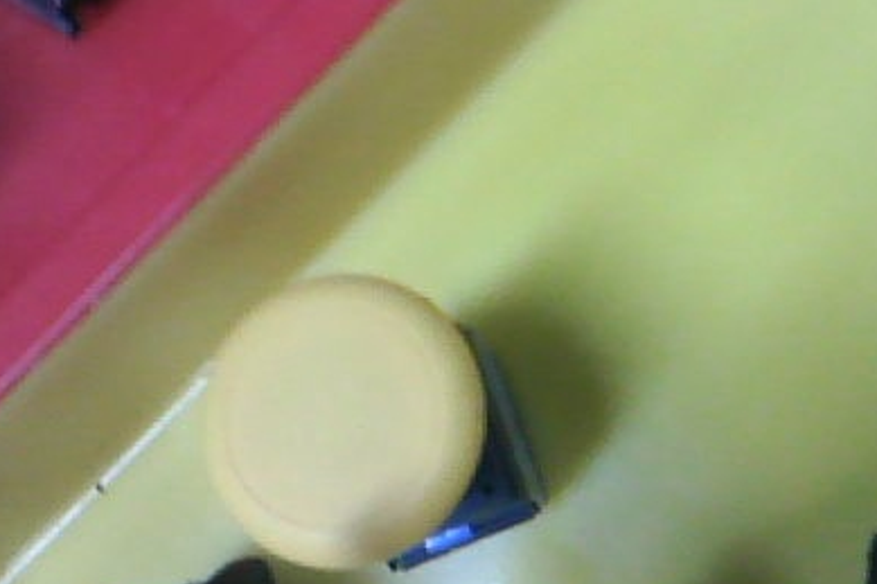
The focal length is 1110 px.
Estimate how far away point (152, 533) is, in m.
0.23
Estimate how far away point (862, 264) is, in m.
0.21
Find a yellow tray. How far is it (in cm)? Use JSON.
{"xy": [835, 154], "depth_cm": 21.9}
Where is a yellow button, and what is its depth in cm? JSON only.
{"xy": [346, 395], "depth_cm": 14.6}
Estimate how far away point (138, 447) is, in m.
0.23
